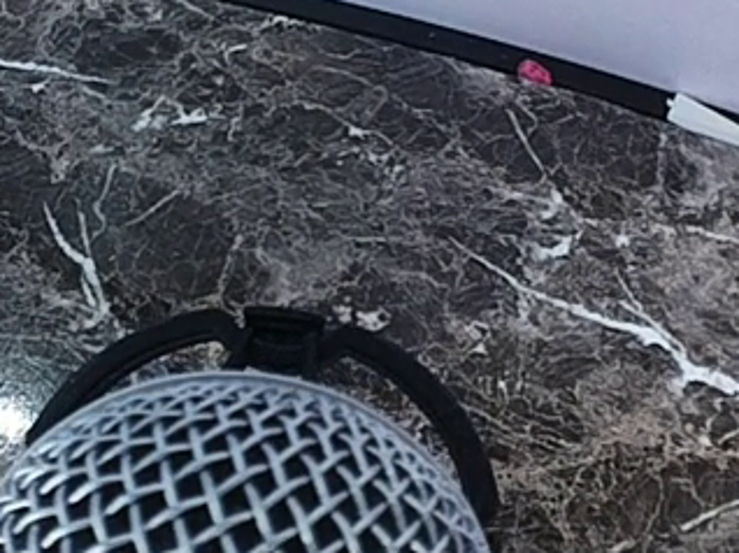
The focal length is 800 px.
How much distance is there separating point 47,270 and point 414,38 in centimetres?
26.2

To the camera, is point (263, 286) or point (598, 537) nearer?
point (598, 537)

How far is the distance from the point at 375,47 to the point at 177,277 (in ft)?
0.596

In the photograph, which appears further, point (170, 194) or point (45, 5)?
point (45, 5)

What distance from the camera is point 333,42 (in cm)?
46.6

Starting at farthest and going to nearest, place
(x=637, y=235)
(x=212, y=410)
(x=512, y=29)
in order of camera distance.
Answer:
(x=512, y=29)
(x=637, y=235)
(x=212, y=410)

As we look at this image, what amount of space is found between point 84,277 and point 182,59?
0.149 m

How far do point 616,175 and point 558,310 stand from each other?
3.51 inches

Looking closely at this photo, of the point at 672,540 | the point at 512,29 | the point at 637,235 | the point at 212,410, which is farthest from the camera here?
the point at 512,29

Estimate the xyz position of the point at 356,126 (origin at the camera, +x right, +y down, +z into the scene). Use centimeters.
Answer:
(-0.7, -8.4, 44.5)

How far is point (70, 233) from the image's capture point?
417 millimetres

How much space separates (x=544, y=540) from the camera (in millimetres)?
368

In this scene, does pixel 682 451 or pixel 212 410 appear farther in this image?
pixel 682 451

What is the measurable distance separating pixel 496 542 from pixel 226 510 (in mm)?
324

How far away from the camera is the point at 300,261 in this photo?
16.35 inches

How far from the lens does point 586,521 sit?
1.218 feet

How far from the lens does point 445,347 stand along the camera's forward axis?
40.1 cm

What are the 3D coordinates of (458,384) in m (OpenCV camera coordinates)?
(0.045, 0.054, 0.394)

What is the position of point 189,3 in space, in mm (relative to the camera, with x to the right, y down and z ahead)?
(-112, -174, 477)

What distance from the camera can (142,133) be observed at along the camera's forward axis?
1.447 feet

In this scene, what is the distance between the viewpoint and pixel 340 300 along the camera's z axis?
1.339 ft

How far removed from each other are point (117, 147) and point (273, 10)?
135mm

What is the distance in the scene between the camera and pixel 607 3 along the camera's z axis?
0.428m
